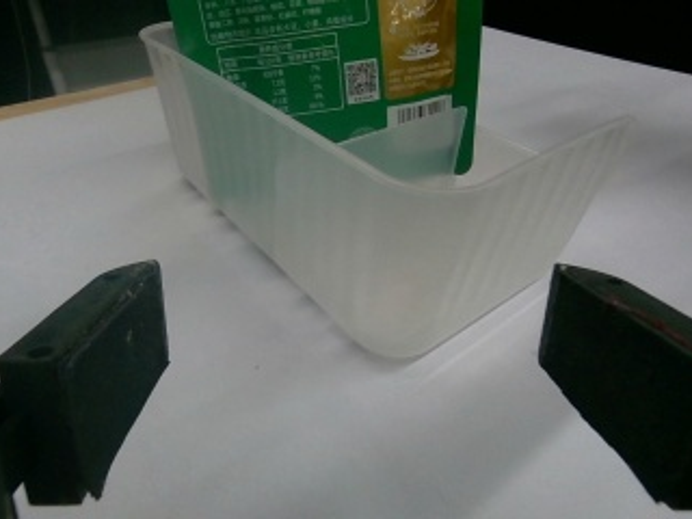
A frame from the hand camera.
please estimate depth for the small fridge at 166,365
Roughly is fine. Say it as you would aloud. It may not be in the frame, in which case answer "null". null
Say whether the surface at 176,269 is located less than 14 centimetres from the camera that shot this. nope
